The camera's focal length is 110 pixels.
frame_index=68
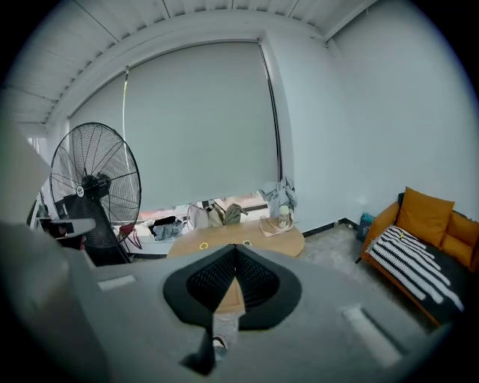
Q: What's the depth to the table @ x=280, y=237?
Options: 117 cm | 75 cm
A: 75 cm
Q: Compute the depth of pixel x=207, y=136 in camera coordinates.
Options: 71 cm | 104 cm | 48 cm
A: 104 cm
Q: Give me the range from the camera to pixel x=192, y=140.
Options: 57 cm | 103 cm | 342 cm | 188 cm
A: 103 cm
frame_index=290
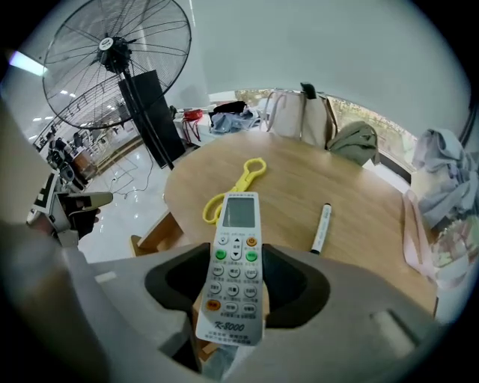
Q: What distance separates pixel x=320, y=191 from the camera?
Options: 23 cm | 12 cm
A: 23 cm
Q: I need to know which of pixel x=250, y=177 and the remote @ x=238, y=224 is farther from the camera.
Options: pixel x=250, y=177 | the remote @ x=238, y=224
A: pixel x=250, y=177
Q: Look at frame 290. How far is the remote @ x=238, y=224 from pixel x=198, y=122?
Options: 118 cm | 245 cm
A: 118 cm
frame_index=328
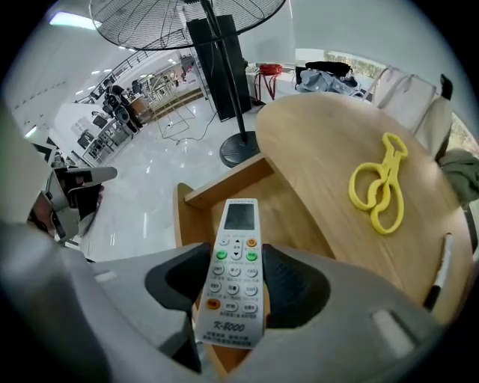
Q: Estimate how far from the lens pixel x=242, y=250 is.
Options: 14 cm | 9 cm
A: 9 cm
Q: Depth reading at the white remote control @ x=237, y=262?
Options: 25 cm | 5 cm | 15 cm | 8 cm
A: 8 cm
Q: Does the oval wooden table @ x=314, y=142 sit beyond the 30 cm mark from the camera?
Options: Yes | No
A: No
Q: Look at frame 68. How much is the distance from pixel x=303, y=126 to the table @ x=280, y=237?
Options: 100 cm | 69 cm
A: 100 cm
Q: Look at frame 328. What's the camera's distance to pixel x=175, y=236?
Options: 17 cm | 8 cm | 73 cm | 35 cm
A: 17 cm
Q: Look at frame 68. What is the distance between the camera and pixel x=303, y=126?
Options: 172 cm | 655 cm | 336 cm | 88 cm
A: 88 cm
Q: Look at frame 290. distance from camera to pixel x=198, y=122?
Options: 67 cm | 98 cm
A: 98 cm
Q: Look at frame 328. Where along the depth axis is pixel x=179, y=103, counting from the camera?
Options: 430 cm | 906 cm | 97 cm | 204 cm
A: 204 cm
